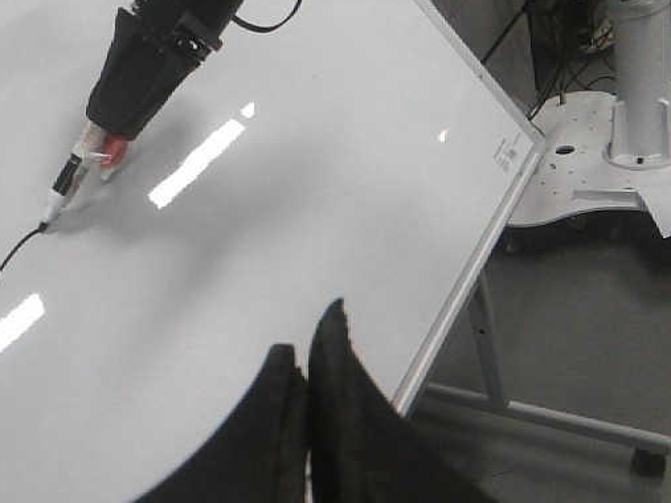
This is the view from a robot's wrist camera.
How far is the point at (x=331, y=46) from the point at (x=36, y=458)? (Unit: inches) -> 17.0 in
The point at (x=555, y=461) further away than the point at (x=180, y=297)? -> Yes
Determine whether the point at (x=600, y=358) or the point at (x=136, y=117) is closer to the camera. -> The point at (x=136, y=117)
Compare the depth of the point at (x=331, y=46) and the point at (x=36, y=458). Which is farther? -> The point at (x=331, y=46)
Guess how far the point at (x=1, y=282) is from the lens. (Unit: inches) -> 16.2 in
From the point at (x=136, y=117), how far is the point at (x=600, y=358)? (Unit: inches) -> 52.6 in
